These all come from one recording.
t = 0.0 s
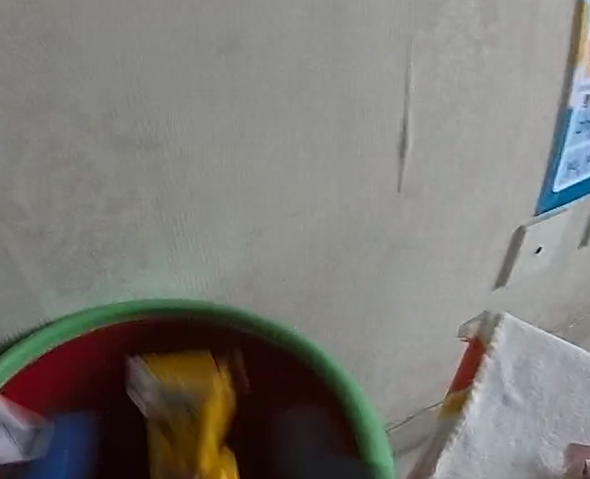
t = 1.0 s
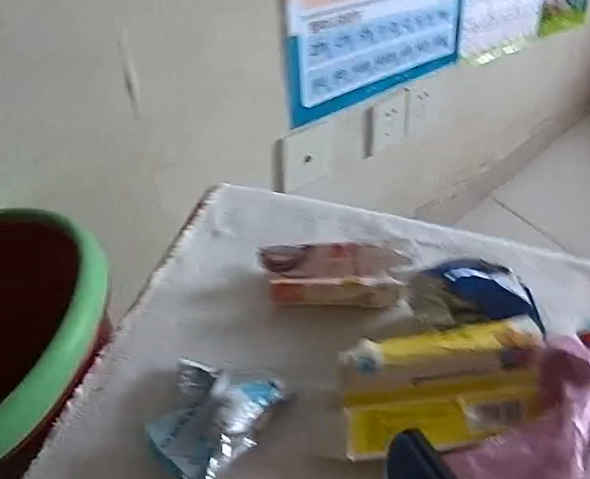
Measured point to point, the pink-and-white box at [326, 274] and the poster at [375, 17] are 44.9 centimeters apart.
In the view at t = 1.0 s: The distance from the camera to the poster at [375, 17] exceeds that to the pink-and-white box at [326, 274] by 29.9 centimeters.
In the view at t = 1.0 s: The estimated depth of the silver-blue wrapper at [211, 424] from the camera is 23.9 centimeters.
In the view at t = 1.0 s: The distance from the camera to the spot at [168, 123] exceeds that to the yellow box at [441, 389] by 24.4 centimeters.
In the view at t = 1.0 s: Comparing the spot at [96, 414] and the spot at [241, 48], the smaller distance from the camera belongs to the spot at [96, 414].
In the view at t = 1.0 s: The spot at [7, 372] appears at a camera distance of 46.7 centimeters.
